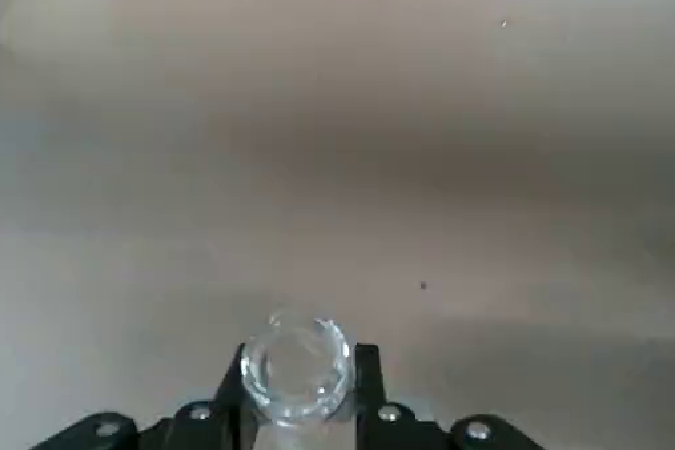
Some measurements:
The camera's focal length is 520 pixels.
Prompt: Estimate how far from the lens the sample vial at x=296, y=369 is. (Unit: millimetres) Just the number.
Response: 130

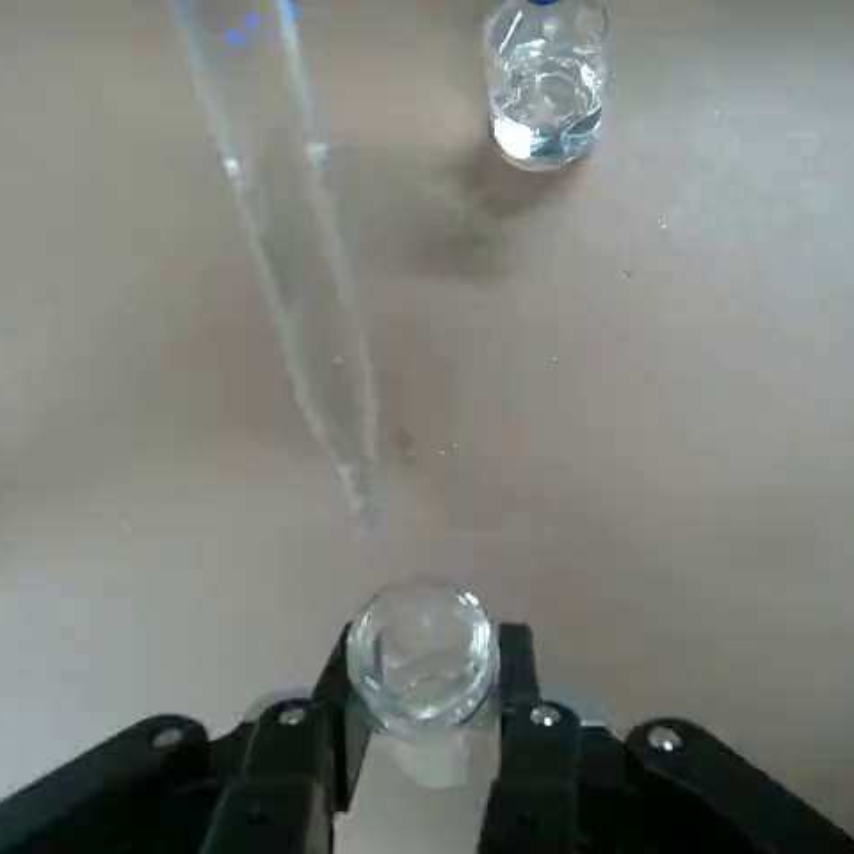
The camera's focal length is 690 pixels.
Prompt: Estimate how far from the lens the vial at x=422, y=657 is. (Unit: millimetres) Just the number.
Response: 129

